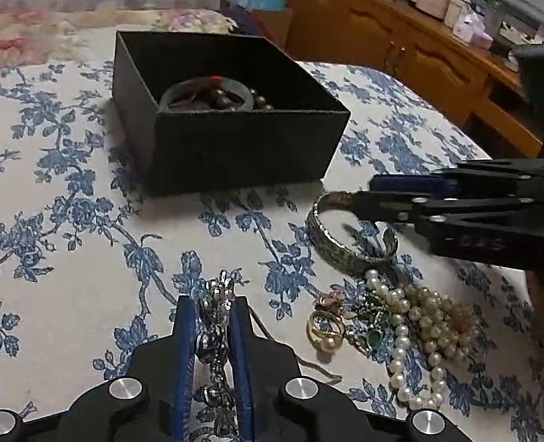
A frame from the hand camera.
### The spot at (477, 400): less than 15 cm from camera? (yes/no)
No

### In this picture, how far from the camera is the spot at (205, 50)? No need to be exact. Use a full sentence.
The spot at (205, 50) sits 31 cm from the camera.

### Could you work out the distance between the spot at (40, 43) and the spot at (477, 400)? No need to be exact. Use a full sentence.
The Euclidean distance from the spot at (40, 43) to the spot at (477, 400) measures 122 cm.

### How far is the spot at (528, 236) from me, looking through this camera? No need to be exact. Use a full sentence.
From the viewpoint of this photo, the spot at (528, 236) is 16 cm away.

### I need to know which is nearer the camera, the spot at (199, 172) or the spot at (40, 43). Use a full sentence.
Of the spot at (199, 172) and the spot at (40, 43), the lower depth value goes to the spot at (199, 172).

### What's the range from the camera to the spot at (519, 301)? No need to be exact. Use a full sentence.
In this image, the depth of the spot at (519, 301) is roughly 26 cm.

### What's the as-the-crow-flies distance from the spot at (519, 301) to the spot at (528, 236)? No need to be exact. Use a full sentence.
In the real scene, the spot at (519, 301) and the spot at (528, 236) are separated by 13 cm, point to point.

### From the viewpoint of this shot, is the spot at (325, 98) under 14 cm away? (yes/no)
No

